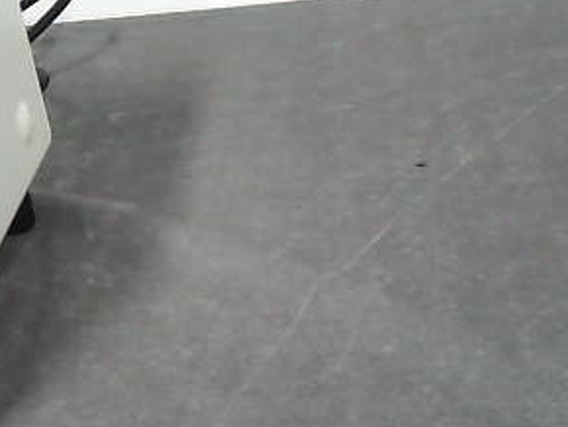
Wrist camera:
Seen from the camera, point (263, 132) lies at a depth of 19.9 in.
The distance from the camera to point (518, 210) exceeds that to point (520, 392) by 4.2 in.
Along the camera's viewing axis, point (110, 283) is 15.0 in out.
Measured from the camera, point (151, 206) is 17.3 in away.
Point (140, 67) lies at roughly 24.0 in from the camera.
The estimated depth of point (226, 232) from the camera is 16.2 in.
